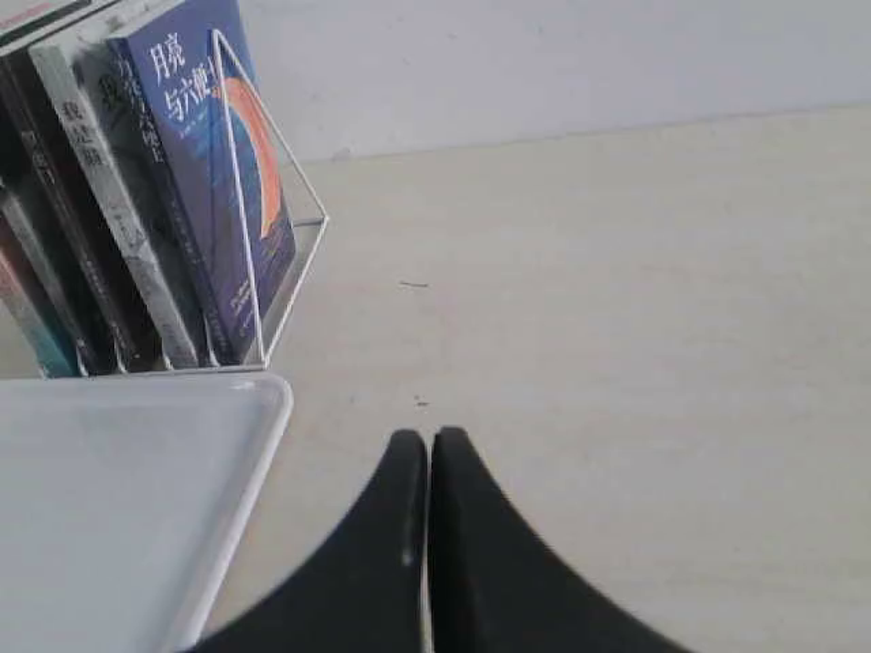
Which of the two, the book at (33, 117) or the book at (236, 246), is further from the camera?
the book at (236, 246)
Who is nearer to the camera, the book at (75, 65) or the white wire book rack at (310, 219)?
the book
